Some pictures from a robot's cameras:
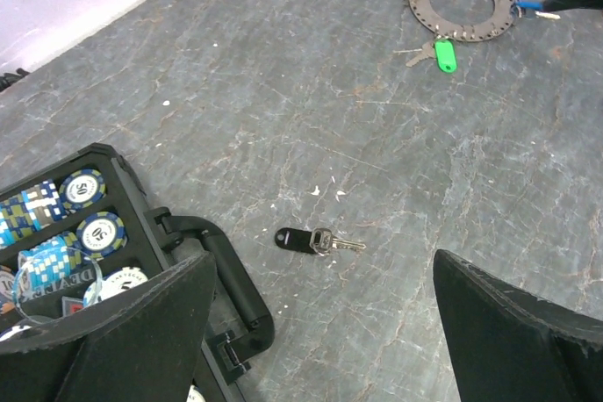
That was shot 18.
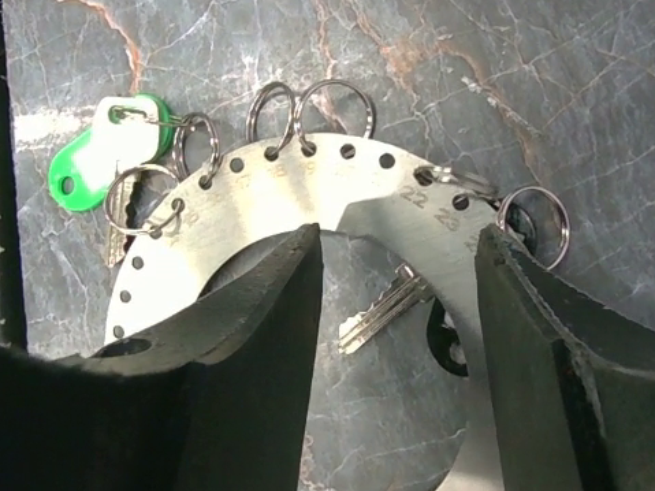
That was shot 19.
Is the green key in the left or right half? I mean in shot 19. left
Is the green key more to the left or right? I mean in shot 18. right
